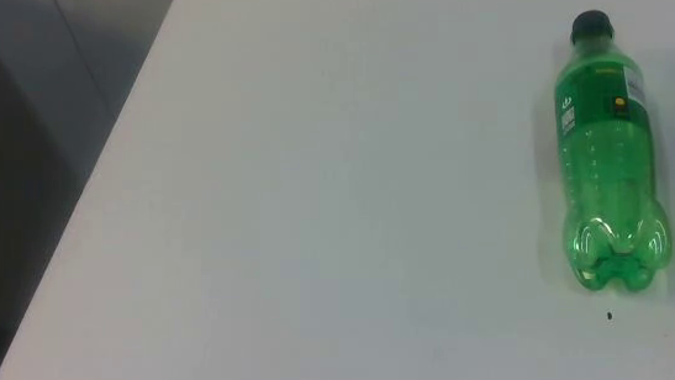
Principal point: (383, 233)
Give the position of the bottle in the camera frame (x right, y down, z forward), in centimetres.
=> 13.6, -0.1, 44.4
